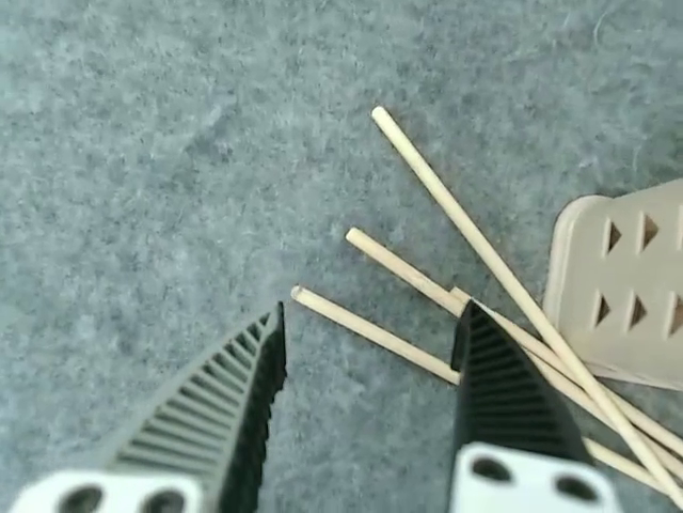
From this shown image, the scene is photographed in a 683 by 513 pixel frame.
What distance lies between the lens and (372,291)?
18.6 cm

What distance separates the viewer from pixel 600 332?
0.560 feet

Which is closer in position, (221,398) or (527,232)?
(221,398)

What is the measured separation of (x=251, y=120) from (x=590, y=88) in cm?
14.2

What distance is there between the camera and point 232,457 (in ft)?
0.268

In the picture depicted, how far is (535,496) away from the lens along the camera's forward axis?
7.1 centimetres

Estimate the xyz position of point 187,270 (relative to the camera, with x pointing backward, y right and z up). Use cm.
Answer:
(-18.1, -5.7, -0.4)

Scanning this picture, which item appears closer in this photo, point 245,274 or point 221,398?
point 221,398

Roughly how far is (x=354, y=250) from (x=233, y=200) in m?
0.050

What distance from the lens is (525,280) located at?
192 millimetres

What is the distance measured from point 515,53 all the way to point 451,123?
1.64 inches

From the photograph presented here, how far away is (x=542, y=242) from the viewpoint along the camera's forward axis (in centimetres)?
19.5

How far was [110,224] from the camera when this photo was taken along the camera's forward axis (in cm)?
18.1

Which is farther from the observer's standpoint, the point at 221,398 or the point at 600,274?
the point at 600,274

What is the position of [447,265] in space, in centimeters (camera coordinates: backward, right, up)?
(-18.9, 4.2, -0.2)

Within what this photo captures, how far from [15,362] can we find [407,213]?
0.155 m

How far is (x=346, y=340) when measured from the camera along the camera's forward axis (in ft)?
0.602

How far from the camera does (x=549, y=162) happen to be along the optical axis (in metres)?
0.198

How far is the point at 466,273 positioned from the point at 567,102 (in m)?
0.085

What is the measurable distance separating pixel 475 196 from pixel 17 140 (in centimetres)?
17.8

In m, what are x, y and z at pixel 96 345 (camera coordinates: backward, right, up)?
(-0.177, -0.089, -0.031)
